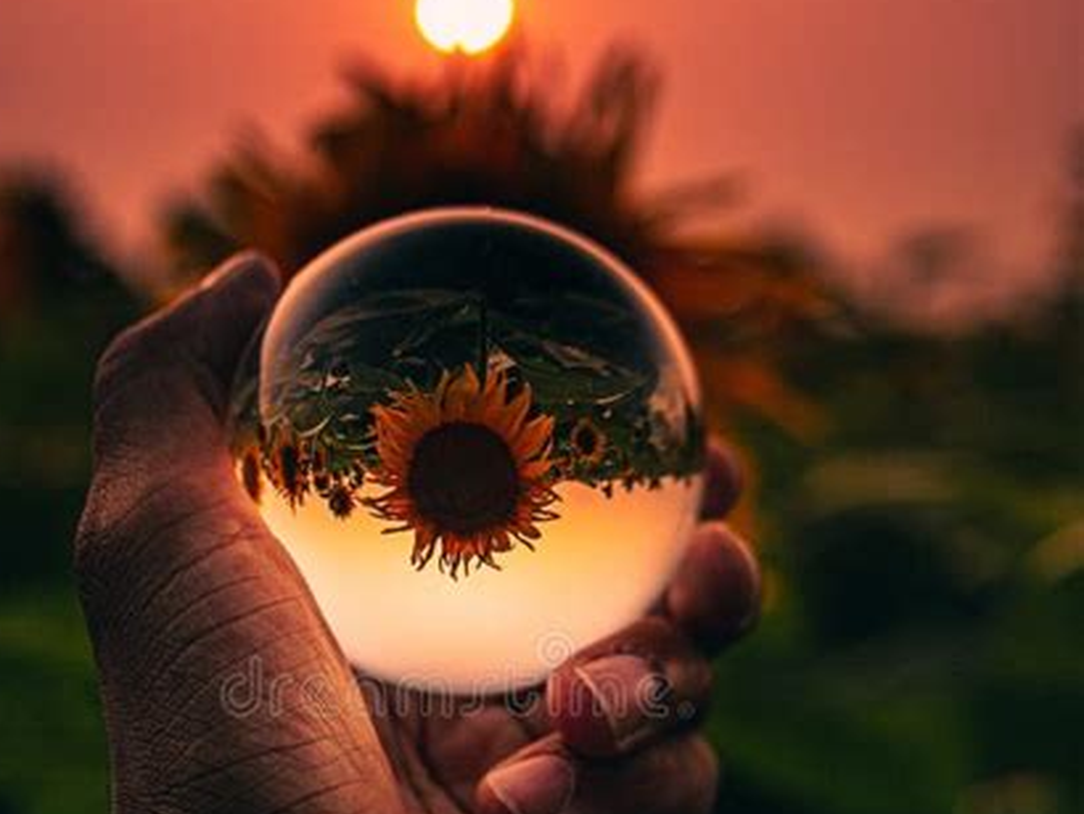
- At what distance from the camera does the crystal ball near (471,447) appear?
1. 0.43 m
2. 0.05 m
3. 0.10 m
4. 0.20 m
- 1
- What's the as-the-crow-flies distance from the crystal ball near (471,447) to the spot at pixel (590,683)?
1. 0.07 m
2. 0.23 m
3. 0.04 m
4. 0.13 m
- 1
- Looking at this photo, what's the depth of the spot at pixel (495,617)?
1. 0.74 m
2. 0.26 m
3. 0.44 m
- 3
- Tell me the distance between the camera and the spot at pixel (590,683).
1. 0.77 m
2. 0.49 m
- 2
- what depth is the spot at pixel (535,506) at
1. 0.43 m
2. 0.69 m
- 1
